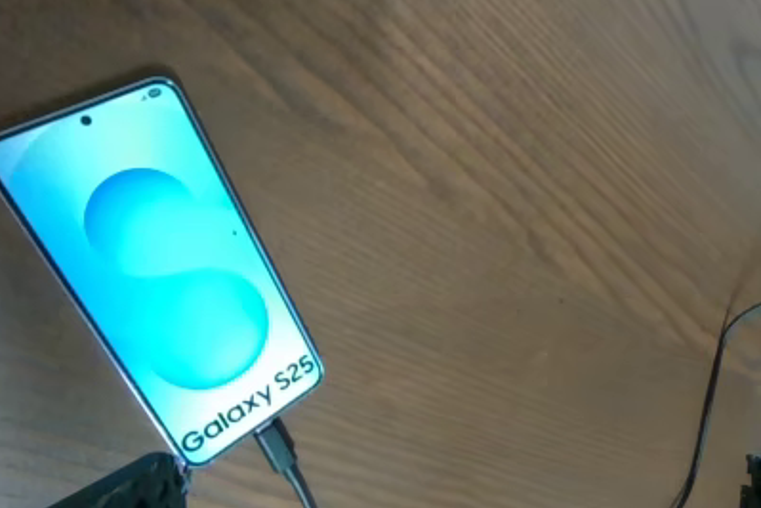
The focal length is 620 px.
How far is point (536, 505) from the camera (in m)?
0.406
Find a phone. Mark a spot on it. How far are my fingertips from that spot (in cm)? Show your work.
Where the fingertips would meet: at (454, 492), depth: about 9.5 cm
Phone: at (105, 172), depth: about 22.3 cm
Ahead = object depth - fingertip depth = 22.3 - 9.5 = 12.8 cm
Right of the fingertips: about -12.8 cm
Down from the fingertips: about -7.0 cm
Straight-line distance = sqrt(ahead^2 + right^2 + down^2) = sqrt(12.8^2 + (-12.8)^2 + (-7.0)^2) = 19.4 cm
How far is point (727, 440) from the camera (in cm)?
57.0
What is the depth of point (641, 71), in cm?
43.3
